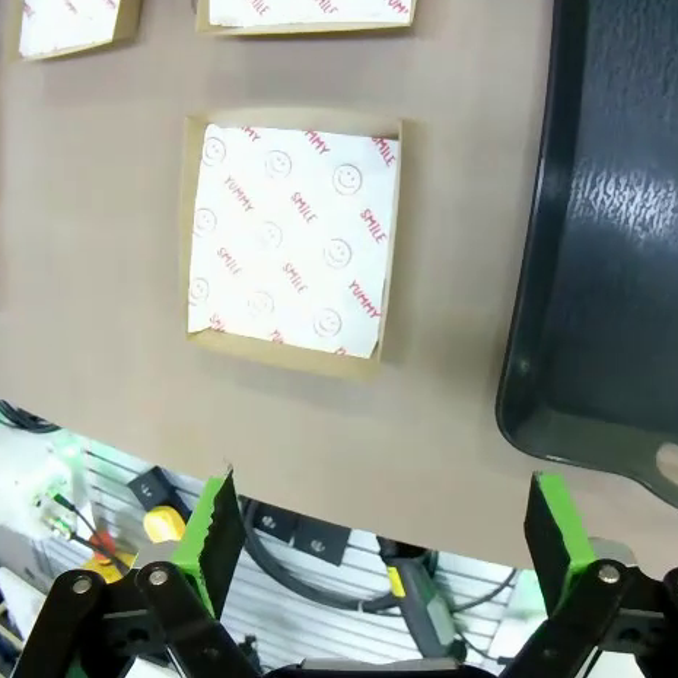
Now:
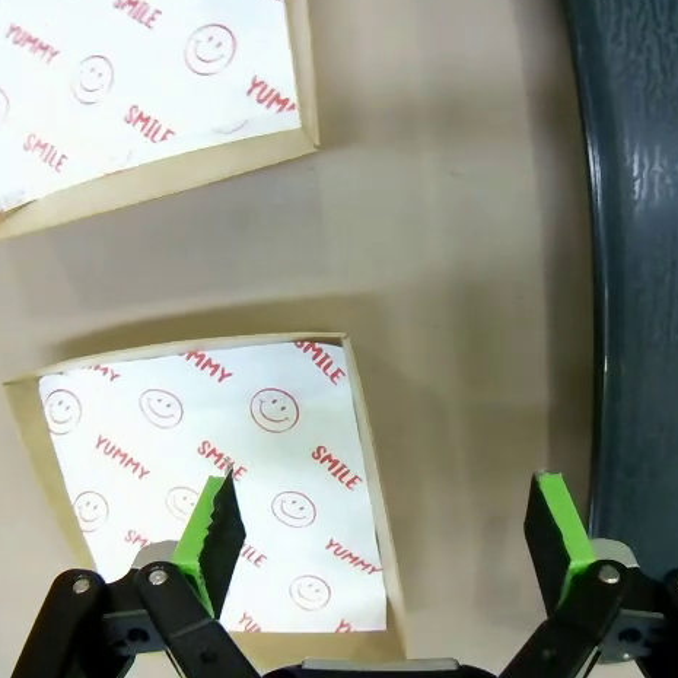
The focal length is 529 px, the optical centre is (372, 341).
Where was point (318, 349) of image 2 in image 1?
[385, 144]
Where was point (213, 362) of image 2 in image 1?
[320, 139]
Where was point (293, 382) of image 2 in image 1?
[364, 163]
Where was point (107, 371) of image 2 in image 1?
[252, 133]
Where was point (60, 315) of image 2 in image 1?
[232, 98]
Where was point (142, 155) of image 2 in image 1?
[316, 17]
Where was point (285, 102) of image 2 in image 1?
[403, 8]
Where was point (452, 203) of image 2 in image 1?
[482, 81]
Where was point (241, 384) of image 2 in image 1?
[333, 159]
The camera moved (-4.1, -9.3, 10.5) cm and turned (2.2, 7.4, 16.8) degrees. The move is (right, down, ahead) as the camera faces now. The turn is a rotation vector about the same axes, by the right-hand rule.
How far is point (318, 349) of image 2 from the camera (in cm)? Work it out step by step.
Same point in image 1: (385, 144)
Lens distortion: too large to triangulate
Estimated depth ≈ 17.5 cm
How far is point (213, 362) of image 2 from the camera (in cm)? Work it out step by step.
Same point in image 1: (320, 139)
Lens distortion: too large to triangulate
Estimated depth ≈ 18.1 cm
